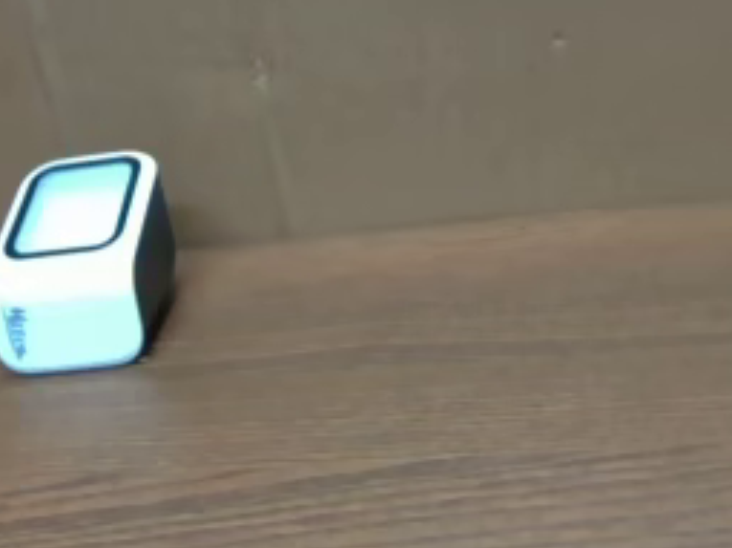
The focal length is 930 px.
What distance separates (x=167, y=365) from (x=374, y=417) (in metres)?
0.14

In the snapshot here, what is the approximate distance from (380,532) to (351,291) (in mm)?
216

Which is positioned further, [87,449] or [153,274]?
[153,274]

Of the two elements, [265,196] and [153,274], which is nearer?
[153,274]

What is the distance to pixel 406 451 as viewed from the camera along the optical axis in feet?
1.37

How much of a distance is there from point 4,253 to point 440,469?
0.29 m

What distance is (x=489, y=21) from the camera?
0.57 metres

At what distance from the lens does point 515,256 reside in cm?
57.5

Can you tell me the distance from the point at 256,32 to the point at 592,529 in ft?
1.26

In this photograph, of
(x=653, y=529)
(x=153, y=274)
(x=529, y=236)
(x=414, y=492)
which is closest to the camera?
(x=653, y=529)

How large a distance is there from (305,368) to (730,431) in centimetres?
21.4

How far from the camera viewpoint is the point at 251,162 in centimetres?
63.8

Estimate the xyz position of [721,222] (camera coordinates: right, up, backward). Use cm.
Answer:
(22.2, 3.2, -57.5)

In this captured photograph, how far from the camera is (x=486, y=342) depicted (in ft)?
1.61

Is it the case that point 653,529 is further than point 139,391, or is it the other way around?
point 139,391

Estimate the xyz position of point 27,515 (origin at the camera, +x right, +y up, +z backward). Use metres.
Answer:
(-0.152, -0.109, -0.422)

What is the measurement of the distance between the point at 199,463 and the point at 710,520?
0.735ft

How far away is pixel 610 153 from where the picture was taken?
59.8cm

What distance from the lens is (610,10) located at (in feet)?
1.83

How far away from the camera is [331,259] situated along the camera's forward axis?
0.62 metres

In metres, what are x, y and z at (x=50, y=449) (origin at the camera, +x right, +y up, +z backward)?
(-0.157, -0.087, -0.468)

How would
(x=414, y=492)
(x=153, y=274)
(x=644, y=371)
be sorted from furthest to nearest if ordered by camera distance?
(x=153, y=274)
(x=644, y=371)
(x=414, y=492)

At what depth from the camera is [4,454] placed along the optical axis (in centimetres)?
46.9
